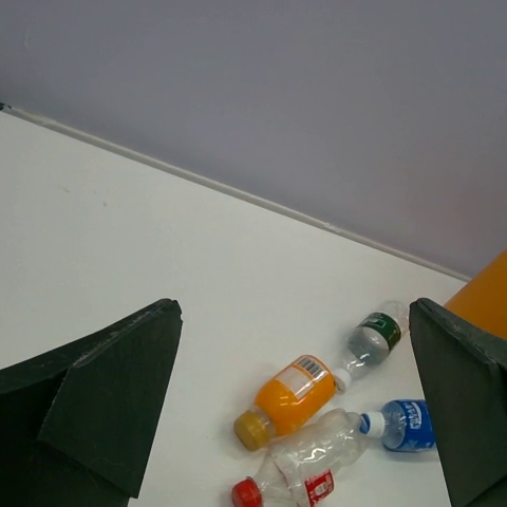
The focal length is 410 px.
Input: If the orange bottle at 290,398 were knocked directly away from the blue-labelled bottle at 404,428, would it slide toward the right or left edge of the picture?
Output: left
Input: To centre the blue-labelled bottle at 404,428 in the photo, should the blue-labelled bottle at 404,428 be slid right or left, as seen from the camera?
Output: left
